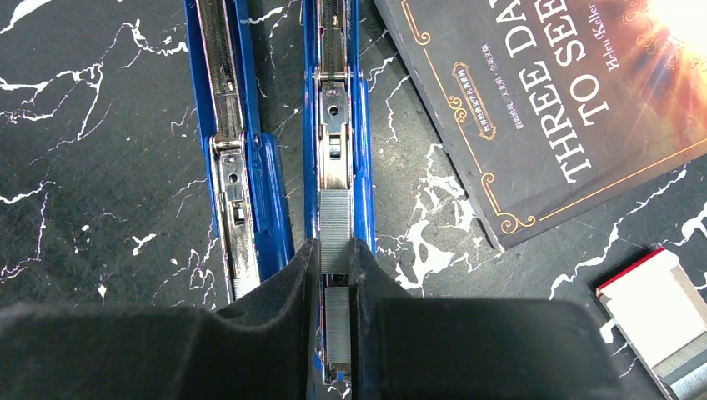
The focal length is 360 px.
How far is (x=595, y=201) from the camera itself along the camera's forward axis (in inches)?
6.84

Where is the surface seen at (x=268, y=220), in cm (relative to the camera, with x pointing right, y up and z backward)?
(-4.0, -0.8, -16.8)

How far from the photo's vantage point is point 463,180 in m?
0.178

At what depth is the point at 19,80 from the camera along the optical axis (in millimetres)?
185

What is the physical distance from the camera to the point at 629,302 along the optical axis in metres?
0.176

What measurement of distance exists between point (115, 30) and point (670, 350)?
0.324 m

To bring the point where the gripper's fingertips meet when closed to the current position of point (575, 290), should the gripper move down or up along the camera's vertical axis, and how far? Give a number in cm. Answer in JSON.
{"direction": "down", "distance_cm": 2.7}

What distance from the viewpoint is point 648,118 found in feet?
0.557

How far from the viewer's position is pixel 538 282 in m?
0.185

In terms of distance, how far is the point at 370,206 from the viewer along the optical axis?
0.578ft

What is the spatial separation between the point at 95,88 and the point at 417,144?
0.168 m

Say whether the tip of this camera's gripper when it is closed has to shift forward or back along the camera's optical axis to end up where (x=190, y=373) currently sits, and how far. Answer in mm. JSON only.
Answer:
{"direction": "back", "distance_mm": 114}

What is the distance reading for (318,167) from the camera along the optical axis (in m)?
0.156

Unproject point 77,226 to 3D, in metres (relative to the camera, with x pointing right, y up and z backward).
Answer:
(-0.146, -0.012, -0.189)

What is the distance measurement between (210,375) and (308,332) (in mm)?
57

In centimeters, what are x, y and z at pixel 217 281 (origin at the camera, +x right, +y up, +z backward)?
(-7.2, -4.1, -18.9)

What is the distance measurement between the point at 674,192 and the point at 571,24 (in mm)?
100

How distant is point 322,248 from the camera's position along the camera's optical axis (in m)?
0.146

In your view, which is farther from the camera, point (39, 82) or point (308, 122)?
point (39, 82)

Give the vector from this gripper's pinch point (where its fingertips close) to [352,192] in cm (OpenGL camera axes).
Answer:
(0.7, 2.2, -0.1)

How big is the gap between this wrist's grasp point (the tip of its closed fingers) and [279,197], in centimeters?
4.5

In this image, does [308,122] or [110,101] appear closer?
[308,122]

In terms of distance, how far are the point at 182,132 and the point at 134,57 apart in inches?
1.76

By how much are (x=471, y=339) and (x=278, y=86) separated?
0.173m
